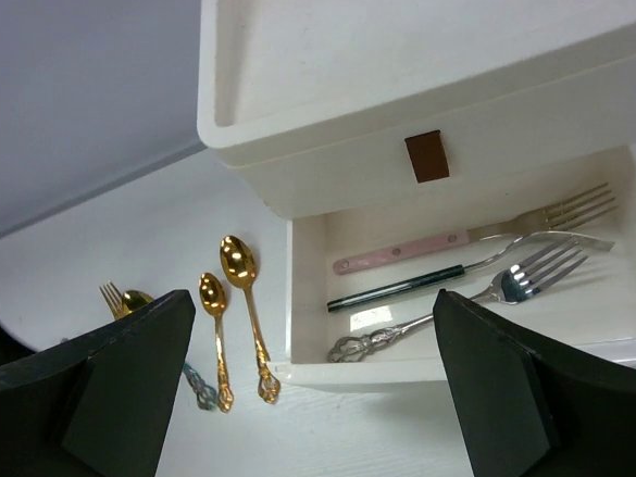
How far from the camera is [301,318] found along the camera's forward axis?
32.4cm

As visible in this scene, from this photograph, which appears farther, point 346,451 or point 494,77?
point 346,451

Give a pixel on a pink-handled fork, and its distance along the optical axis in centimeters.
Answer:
(422, 249), 35.1 centimeters

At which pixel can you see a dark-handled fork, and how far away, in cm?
[401, 289], 34.2 cm

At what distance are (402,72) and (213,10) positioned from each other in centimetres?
15.5

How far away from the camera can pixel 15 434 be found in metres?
0.06

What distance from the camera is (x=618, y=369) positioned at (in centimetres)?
7.7

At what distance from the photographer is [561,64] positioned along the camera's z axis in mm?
206

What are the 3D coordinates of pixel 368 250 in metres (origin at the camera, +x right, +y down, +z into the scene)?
(0.044, 0.011, 0.377)

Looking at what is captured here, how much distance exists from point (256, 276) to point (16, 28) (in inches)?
15.91

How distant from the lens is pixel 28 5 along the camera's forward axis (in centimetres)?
46.9

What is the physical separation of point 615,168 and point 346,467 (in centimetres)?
32.6

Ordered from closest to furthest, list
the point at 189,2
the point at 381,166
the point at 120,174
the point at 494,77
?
the point at 494,77, the point at 381,166, the point at 189,2, the point at 120,174

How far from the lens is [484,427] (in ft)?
0.34

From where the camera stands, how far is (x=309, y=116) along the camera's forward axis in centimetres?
24.6

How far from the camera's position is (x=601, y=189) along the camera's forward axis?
1.018 ft

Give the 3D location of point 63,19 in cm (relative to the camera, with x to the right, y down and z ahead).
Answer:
(-29.6, -25.5, 48.7)

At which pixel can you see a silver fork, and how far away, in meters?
(386,335), 0.339 meters

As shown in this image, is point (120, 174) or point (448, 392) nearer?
point (448, 392)

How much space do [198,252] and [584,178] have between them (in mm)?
445
